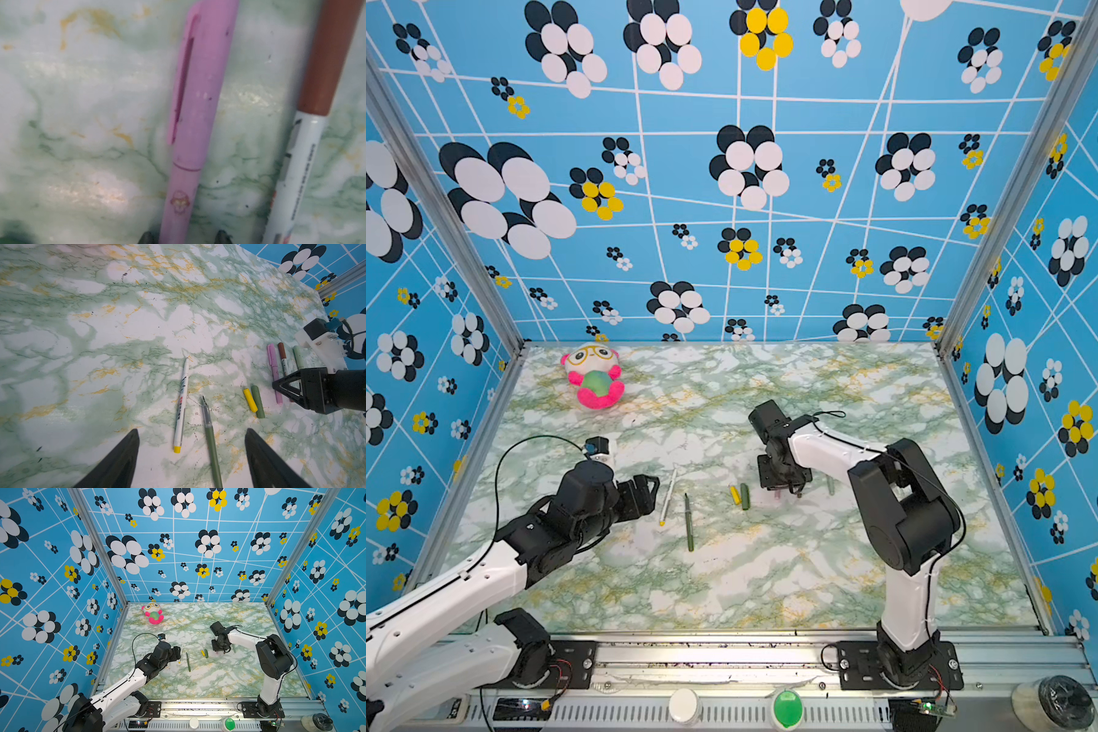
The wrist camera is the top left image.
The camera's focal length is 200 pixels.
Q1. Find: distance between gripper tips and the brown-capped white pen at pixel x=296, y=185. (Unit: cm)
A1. The fingertips are 5.5 centimetres from the brown-capped white pen at pixel x=296, y=185.

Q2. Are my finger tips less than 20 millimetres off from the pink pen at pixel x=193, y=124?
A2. no

